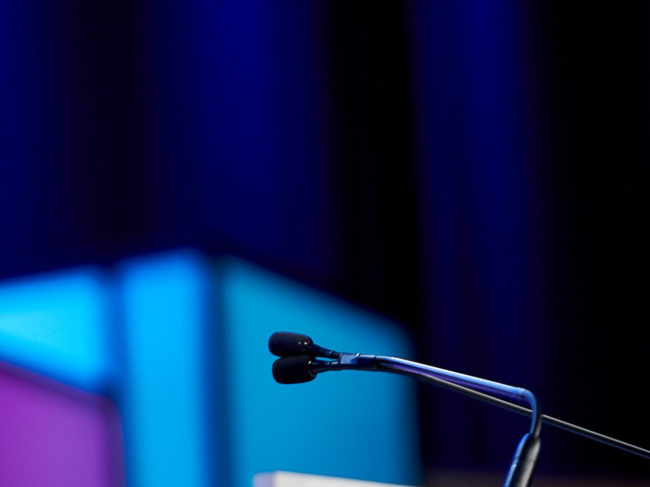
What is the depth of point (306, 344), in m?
5.32
